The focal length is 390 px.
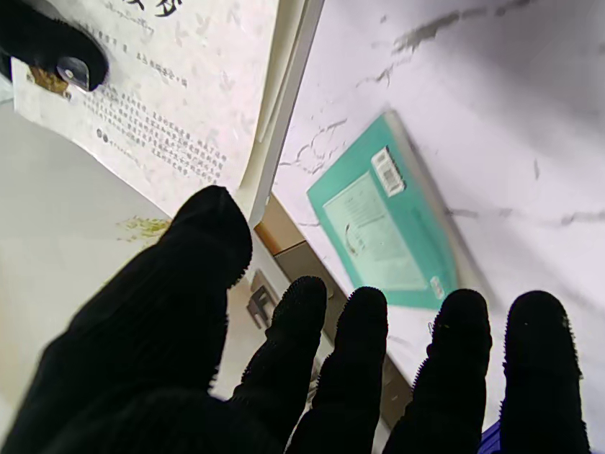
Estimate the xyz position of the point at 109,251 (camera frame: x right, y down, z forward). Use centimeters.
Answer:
(-36.5, 4.9, 77.5)

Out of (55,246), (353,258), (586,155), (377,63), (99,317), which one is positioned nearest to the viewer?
(99,317)

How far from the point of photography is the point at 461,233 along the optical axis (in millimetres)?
243

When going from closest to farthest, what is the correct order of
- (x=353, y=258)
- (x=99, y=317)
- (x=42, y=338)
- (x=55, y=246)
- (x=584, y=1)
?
1. (x=99, y=317)
2. (x=584, y=1)
3. (x=353, y=258)
4. (x=42, y=338)
5. (x=55, y=246)

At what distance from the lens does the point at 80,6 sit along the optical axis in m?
0.171

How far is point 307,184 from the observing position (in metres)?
0.456

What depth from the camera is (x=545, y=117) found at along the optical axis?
0.161 metres

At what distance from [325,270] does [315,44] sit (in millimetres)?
463

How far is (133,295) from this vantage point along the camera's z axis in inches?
2.68

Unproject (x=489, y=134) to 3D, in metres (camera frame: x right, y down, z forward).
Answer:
(0.093, -0.046, 0.191)

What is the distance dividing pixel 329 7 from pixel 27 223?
808 millimetres

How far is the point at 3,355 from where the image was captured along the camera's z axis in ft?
2.159

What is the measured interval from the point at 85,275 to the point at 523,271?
2.450 ft

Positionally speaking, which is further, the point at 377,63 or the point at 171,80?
the point at 377,63

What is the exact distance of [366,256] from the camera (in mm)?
375

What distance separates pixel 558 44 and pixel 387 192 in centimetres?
15.3

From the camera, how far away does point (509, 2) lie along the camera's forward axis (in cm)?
15.5

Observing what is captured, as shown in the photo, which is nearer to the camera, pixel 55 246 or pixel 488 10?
pixel 488 10

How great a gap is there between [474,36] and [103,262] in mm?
751

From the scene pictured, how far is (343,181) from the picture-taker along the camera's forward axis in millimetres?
346

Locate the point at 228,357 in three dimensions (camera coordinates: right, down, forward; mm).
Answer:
(-118, 211, 640)

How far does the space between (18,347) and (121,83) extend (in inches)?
26.67

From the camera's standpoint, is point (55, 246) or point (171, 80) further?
point (55, 246)
